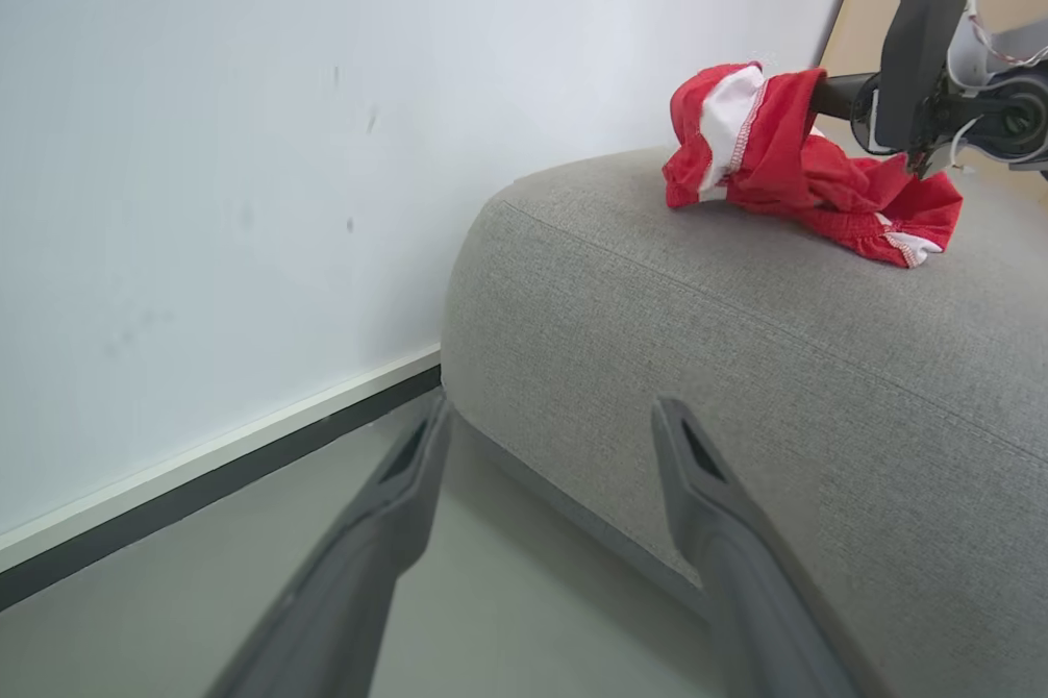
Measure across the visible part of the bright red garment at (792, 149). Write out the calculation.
True size ≈ 21.2 cm
Edge pixels: (672, 119), (957, 192)
Size in pixels = sqrt((957 - 672)^2 + (192 - 119)^2) = 294 px
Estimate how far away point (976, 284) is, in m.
0.358
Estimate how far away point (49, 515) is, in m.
0.378
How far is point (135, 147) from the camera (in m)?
0.319
